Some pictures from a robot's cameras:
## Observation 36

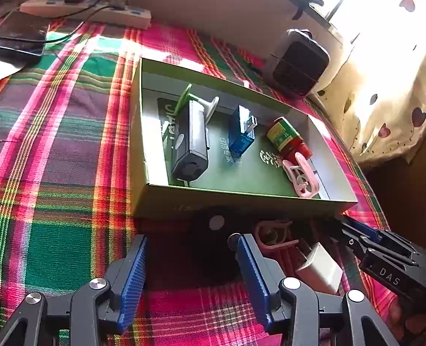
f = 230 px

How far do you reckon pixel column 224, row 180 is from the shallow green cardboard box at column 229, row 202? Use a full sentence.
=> Taking depth into account, pixel column 224, row 180 and the shallow green cardboard box at column 229, row 202 are 5.1cm apart.
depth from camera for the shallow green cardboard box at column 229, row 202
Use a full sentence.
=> The estimated depth of the shallow green cardboard box at column 229, row 202 from the camera is 13.8cm.
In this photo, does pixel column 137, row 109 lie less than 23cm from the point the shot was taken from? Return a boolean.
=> true
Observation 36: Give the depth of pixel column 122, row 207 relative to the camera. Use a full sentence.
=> The distance from the camera to pixel column 122, row 207 is 13.1cm.
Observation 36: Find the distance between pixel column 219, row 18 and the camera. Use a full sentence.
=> Along the camera's viewing axis, pixel column 219, row 18 is 46.1cm out.
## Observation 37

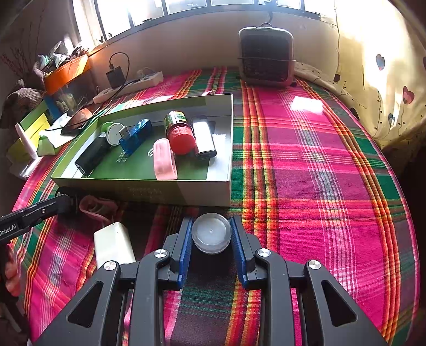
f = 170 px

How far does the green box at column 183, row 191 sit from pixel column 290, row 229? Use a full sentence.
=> Pixel column 290, row 229 and the green box at column 183, row 191 are 9.1cm apart.
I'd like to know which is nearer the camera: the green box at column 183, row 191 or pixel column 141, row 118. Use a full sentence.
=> Between the green box at column 183, row 191 and pixel column 141, row 118, the one that comes first in depth is the green box at column 183, row 191.
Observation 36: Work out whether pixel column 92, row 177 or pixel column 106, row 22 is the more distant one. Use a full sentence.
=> Given pixel column 92, row 177 and pixel column 106, row 22, the farther one from the lens is pixel column 106, row 22.
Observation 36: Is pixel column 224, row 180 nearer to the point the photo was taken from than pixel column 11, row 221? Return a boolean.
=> false
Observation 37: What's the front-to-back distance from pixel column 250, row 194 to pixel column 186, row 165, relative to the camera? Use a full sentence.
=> The depth gap between pixel column 250, row 194 and the farther pixel column 186, row 165 is 3.2cm.
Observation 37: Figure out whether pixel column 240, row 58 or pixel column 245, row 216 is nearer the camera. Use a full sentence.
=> Of pixel column 245, row 216 and pixel column 240, row 58, nearest the camera position is pixel column 245, row 216.
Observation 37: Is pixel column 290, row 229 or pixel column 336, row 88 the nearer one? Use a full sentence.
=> Comparing how far pixel column 290, row 229 and pixel column 336, row 88 are from the camera, the nearer is pixel column 290, row 229.
